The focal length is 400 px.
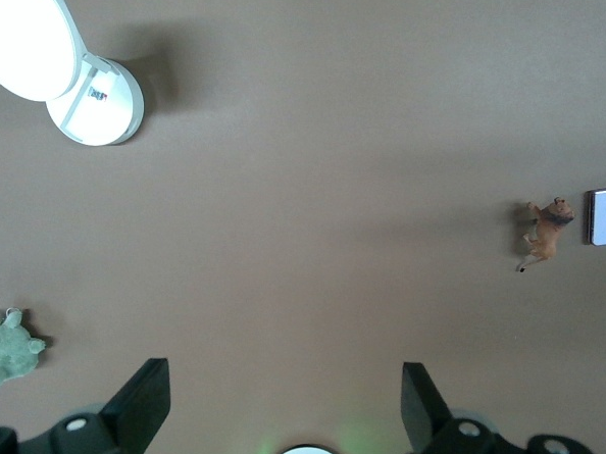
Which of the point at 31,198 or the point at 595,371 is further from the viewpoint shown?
the point at 595,371

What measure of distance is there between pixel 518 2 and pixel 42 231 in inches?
29.99

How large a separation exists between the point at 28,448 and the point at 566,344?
0.763 meters

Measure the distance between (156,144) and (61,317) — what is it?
0.334 m

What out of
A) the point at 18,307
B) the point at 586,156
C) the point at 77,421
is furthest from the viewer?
the point at 18,307

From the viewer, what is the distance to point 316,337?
0.650 metres

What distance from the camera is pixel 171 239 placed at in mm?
614

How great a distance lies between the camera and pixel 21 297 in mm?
643

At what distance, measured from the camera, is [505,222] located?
59.8cm

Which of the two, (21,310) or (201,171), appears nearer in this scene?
(201,171)

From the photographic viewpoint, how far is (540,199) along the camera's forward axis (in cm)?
58.9

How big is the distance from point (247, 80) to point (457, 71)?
11.53 inches

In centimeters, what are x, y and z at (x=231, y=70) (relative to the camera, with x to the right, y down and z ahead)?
(-9.9, -21.6, 55.3)

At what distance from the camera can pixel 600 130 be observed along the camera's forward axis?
56.2cm

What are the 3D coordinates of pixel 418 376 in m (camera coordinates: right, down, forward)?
(0.040, 0.052, 0.134)

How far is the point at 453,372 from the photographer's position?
0.663m

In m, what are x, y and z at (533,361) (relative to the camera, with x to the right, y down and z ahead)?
(0.392, 0.230, 0.656)

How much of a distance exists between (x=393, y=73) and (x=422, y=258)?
0.277 meters

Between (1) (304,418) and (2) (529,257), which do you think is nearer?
(2) (529,257)

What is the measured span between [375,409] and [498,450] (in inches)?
25.42

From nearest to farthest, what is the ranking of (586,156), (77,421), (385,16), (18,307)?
(77,421) < (385,16) < (586,156) < (18,307)

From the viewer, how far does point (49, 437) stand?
0.332 ft

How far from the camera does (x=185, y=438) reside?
0.705 meters
